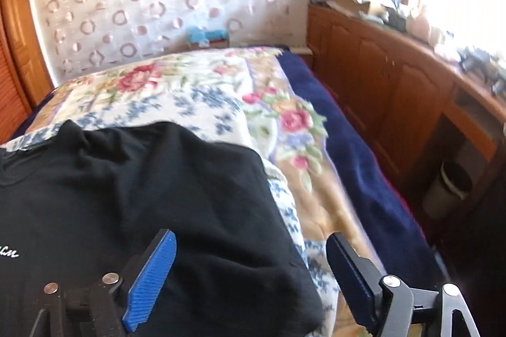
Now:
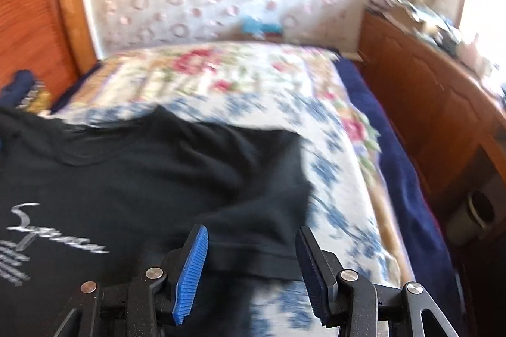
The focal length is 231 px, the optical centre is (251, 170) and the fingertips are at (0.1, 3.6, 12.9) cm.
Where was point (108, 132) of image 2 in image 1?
[33, 153]
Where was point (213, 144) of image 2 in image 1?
[103, 147]
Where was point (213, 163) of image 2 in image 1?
[107, 165]
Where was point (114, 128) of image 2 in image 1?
[36, 148]
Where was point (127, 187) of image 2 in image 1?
[38, 198]
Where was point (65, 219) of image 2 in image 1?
out of view
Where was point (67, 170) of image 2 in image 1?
[1, 190]
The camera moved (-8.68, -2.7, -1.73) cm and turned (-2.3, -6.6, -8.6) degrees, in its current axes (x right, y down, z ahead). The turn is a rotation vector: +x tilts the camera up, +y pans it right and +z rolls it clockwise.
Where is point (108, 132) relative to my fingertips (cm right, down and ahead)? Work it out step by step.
In image 1: (33, 153)
Lens distortion: too large to triangulate
Depth ≈ 27.0 cm
Right of the camera ≈ -19.5 cm
Down from the camera ≈ -5.2 cm
From the fingertips = (right, down, depth) − fingertips = (-19.5, -5.2, 27.0) − (0.1, 3.6, 12.9) = (-19.6, -8.8, 14.1) cm
Would closing now pinch that exact spot? no
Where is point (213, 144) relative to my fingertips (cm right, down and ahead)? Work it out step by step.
In image 1: (103, 147)
Lens distortion: too large to triangulate
Depth ≈ 24.0 cm
Right of the camera = (x − centre x) × depth / focal length = (213 − 251) × 24.0 / 231 = -3.9 cm
Down from the camera = (y − centre y) × depth / focal length = (144 − 170) × 24.0 / 231 = -2.7 cm
From the fingertips = (right, down, depth) − fingertips = (-3.9, -2.7, 24.0) − (0.1, 3.6, 12.9) = (-4.0, -6.3, 11.1) cm
Would closing now pinch that exact spot? no
